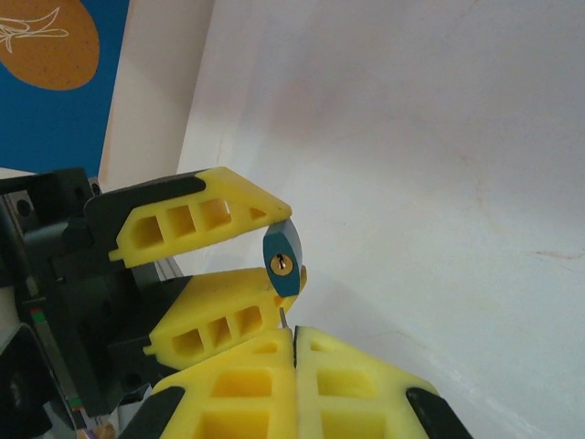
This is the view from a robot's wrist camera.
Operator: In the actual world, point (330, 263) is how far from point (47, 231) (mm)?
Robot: 199 mm
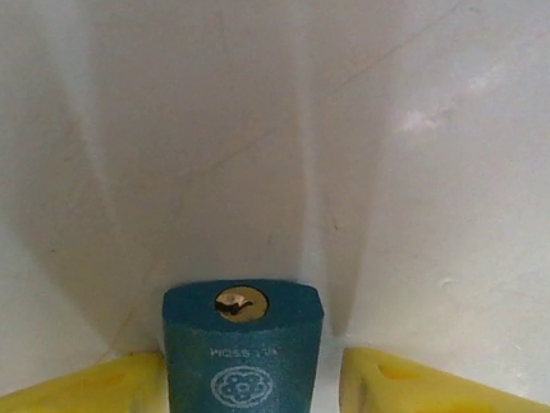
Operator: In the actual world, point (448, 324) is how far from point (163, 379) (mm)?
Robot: 53 mm
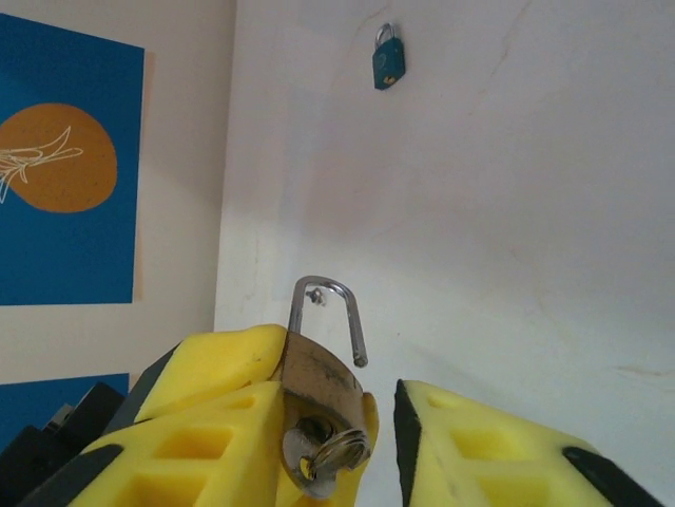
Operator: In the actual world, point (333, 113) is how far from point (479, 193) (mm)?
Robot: 185 mm
